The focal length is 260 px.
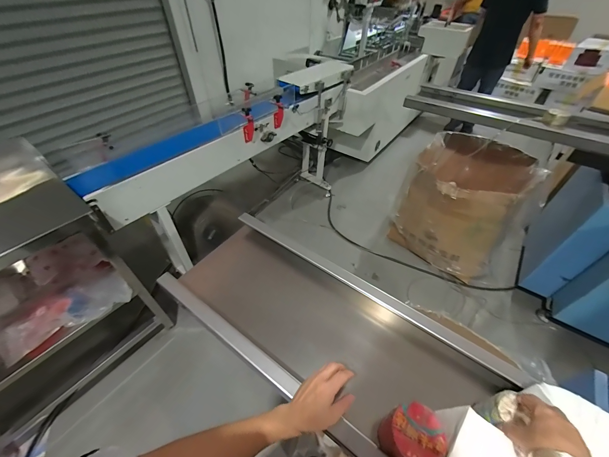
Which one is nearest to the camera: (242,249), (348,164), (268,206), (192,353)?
(242,249)

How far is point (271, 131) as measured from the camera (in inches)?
60.83

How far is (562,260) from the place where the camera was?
1408mm

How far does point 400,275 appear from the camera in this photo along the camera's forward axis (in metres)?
1.802

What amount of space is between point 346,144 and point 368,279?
4.717 ft

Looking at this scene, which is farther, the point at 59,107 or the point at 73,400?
the point at 59,107

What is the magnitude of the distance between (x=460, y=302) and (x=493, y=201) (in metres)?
0.644

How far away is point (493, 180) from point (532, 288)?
700 mm

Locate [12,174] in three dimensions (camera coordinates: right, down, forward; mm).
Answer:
(-1074, -197, 973)

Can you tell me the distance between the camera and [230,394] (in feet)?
4.056

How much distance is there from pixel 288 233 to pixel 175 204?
81.4 cm

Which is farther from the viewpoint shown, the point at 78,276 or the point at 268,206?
the point at 268,206

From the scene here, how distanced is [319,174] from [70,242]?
172.6cm

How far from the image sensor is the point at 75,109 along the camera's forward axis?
2129 millimetres

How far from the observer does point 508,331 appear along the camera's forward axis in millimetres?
1465

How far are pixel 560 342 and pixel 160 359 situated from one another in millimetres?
2068

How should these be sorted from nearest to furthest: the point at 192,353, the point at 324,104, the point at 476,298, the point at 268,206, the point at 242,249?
the point at 242,249
the point at 192,353
the point at 476,298
the point at 324,104
the point at 268,206

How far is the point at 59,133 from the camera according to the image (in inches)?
79.25

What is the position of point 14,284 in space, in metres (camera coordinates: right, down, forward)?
(-1.244, 0.242, 1.137)

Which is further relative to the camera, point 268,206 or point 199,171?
point 268,206

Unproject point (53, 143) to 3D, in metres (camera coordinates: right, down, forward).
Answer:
(-1.730, -0.585, 1.829)

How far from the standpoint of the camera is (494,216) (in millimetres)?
1383

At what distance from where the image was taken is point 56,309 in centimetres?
101.3
